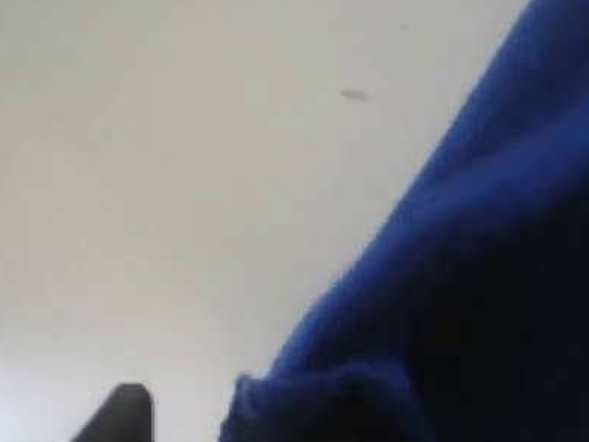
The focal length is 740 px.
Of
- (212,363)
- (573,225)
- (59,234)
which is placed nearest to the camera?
(573,225)

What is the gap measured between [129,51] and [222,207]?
0.202 ft

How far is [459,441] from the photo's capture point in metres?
0.124

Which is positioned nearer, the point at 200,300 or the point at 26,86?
the point at 200,300

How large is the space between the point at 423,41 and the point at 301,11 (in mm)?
33

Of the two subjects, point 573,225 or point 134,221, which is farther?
point 134,221

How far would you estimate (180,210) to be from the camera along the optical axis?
0.568 ft

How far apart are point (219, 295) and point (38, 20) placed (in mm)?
126

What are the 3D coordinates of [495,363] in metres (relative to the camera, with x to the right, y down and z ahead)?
(0.032, 0.023, 0.123)

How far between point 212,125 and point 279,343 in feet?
0.184

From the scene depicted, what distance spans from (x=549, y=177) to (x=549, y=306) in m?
0.020

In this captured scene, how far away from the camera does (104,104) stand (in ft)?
0.659

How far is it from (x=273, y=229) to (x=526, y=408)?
6.0cm

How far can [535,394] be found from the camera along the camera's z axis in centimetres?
12.0

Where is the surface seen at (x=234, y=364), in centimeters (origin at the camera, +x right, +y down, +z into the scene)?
(-1.3, 3.0, 15.3)

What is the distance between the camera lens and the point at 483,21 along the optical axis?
0.446ft

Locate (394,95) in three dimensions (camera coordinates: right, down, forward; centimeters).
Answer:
(1.9, -2.4, 14.4)

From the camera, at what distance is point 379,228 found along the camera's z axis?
5.35 inches

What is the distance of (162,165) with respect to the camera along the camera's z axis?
18.1 cm

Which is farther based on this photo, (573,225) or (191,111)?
(191,111)

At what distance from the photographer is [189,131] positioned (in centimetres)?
17.7

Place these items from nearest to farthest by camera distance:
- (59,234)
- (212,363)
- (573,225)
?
(573,225) → (212,363) → (59,234)

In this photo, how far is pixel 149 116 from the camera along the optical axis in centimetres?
18.8
